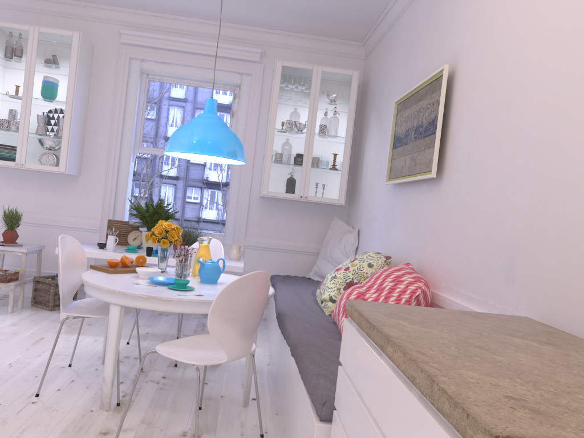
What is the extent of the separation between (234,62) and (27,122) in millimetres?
2037

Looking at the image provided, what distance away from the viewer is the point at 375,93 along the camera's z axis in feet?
15.3

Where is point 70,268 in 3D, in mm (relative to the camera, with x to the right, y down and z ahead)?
(-1314, 296, 2999)

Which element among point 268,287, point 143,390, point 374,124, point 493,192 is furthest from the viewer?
point 374,124

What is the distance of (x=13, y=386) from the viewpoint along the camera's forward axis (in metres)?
2.77

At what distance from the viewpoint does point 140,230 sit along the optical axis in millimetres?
4738

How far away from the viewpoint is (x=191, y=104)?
208 inches

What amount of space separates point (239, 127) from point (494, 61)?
10.6 ft

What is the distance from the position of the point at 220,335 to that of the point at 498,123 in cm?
153

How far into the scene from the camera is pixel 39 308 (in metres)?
4.54

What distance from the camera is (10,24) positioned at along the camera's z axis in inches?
180

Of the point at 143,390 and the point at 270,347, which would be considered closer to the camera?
the point at 143,390

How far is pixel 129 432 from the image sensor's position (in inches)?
94.1

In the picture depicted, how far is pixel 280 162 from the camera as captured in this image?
190 inches

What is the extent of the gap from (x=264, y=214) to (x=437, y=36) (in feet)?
8.62

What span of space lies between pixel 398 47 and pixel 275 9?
127 centimetres

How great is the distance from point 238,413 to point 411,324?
165cm

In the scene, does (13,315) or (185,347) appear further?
(13,315)

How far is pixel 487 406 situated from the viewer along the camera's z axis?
2.67 ft

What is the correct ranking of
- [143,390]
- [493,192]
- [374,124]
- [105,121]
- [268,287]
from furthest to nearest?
[105,121] → [374,124] → [143,390] → [268,287] → [493,192]

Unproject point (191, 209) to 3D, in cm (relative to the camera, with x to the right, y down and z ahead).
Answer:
(-168, -16, 846)

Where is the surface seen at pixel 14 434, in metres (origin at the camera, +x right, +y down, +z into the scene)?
(-1.23, 0.96, 2.25)

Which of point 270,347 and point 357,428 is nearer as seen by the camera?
point 357,428
